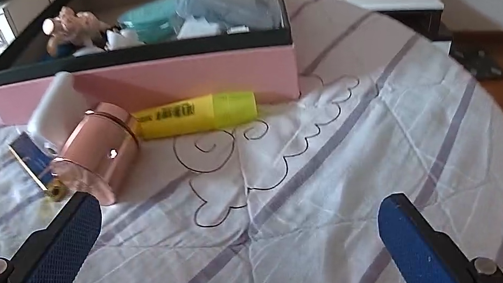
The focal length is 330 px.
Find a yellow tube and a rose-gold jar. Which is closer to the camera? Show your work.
Yellow tube: pixel (201, 114), depth ~ 22.6 cm
Rose-gold jar: pixel (101, 154), depth ~ 18.3 cm
Depths: 18.3 < 22.6
Answer: rose-gold jar
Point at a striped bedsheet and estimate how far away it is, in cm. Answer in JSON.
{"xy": [325, 192], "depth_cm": 17.5}
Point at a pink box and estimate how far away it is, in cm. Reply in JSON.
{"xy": [190, 74], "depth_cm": 22.9}
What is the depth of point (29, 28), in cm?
31.6
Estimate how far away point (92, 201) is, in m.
0.101
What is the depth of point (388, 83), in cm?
23.5
